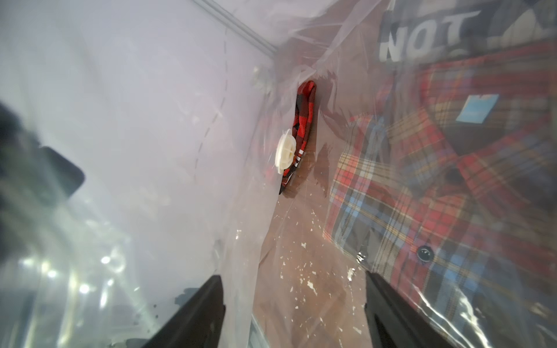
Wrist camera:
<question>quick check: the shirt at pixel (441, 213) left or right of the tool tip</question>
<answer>right</answer>
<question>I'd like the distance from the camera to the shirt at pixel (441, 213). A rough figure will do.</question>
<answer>about 21 cm</answer>
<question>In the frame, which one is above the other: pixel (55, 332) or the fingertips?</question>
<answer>the fingertips</answer>
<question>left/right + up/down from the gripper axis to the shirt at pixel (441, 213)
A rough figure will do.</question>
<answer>right: 17 cm, down: 4 cm</answer>
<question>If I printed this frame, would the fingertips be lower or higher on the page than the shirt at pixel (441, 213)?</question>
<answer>lower</answer>
